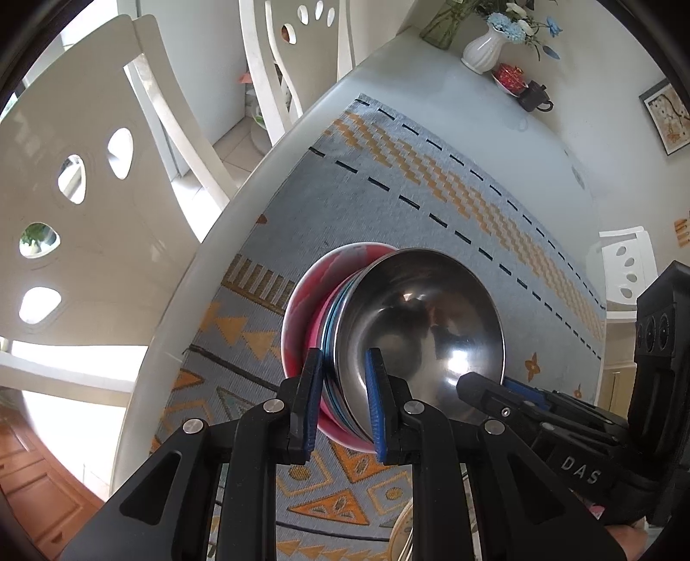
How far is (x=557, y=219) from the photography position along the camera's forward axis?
1.289ft

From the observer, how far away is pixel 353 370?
0.460 ft

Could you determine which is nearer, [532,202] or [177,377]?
[177,377]

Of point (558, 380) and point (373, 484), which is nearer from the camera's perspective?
point (373, 484)

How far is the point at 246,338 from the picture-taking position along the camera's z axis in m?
0.200

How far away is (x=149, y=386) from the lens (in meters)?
0.165

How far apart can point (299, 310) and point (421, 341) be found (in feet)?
0.252

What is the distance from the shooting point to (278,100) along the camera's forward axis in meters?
0.347

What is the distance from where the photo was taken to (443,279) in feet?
0.495

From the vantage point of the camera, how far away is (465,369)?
148 millimetres

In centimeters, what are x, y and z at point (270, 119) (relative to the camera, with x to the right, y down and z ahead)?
(-12.6, -29.4, 38.5)

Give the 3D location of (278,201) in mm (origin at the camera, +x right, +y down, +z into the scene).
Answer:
(-59, -80, 233)

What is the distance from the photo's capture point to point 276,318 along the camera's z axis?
210 millimetres

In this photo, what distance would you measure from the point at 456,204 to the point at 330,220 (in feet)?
0.556

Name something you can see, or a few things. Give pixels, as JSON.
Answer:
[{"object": "white vase", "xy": [483, 52]}, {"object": "dark teapot", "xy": [535, 97]}]

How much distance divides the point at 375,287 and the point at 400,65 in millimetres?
492

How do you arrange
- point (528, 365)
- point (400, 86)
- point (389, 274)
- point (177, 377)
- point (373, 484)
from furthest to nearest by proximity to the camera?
point (400, 86)
point (528, 365)
point (373, 484)
point (177, 377)
point (389, 274)

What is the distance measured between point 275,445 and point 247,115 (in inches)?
56.30
